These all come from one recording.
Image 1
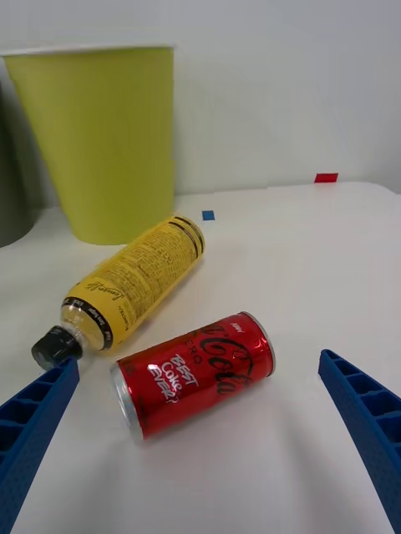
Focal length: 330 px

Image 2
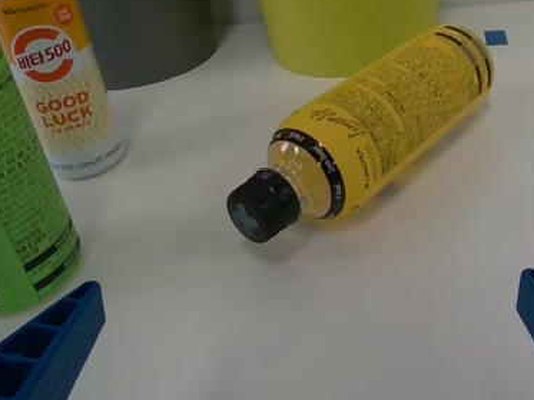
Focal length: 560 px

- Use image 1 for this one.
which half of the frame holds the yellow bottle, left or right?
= left
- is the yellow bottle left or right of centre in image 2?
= right
